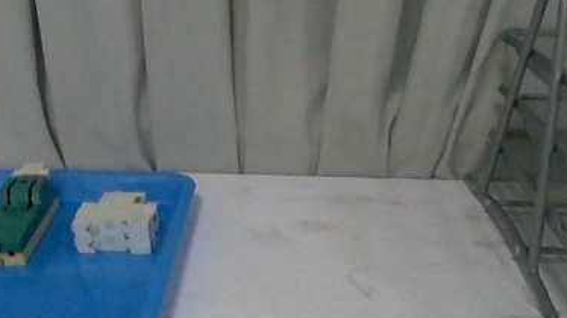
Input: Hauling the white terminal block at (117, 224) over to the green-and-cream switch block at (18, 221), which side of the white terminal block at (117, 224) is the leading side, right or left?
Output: Left
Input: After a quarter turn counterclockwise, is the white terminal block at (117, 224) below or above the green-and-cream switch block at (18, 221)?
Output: Above
